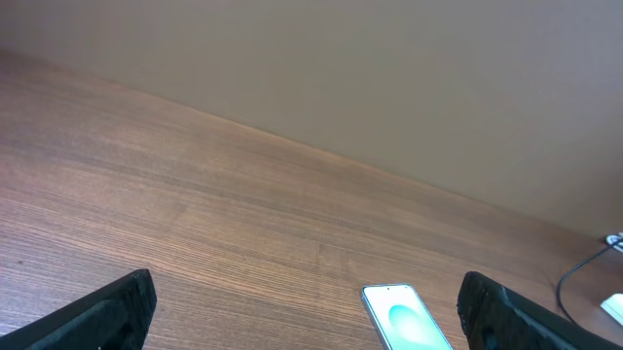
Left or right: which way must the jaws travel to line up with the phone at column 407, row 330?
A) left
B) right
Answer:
B
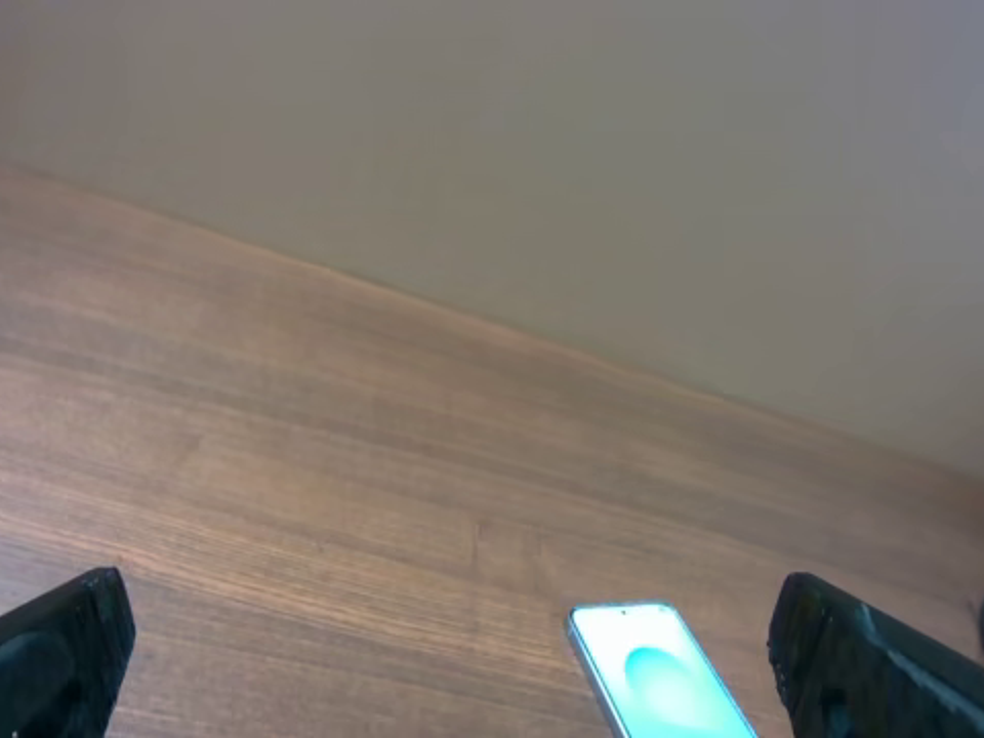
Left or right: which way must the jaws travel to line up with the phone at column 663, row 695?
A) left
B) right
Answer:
B
